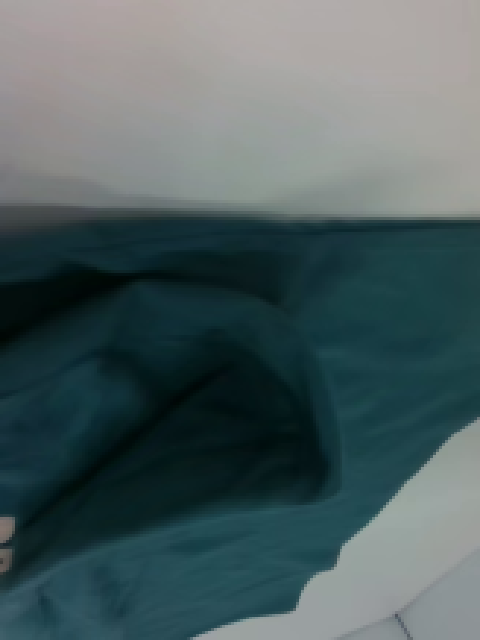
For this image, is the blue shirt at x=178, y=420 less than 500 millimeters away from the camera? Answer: yes
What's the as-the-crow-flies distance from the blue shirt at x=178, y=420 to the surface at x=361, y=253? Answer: 112 millimeters
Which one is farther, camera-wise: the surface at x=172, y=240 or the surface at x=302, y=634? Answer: the surface at x=302, y=634
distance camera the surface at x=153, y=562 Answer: 421 millimeters
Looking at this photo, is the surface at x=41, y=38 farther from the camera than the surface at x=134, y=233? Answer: no
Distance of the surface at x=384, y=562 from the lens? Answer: 739 millimeters
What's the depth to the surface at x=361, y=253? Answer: 263 millimeters
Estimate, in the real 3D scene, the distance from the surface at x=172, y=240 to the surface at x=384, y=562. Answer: 653 millimeters
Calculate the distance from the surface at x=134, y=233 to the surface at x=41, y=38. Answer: 68 millimeters
